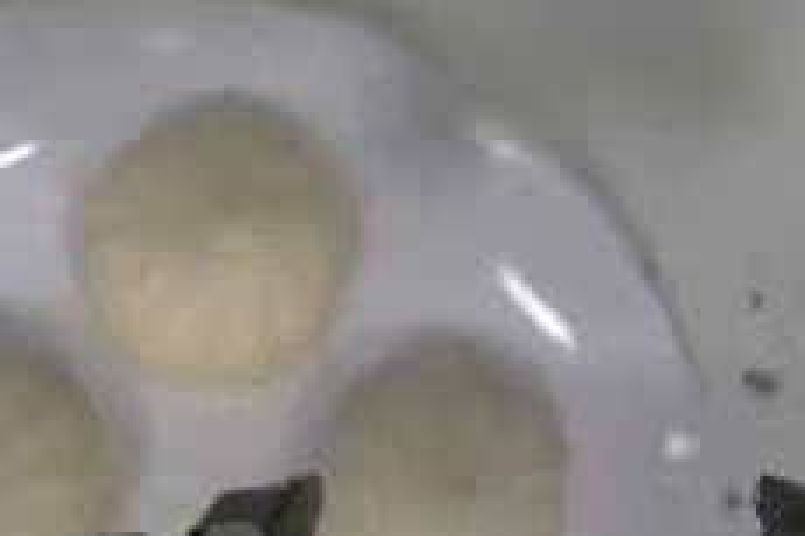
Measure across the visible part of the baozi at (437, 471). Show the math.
Real size ≈ 7.1 cm
Opposite edges: (334, 471), (565, 471)
Apparent size = 565 - 334 = 231 px
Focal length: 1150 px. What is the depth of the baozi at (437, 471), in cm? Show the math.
Depth = focal length · real size / apparent size = 1150 · 7.1 / 231 = 35.3 cm
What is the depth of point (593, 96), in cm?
38.1
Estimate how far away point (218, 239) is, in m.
0.34
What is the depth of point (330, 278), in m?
0.34
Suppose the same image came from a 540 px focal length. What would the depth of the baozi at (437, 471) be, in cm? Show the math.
Depth = focal length · real size / apparent size = 540 · 7.1 / 231 = 16.6 cm
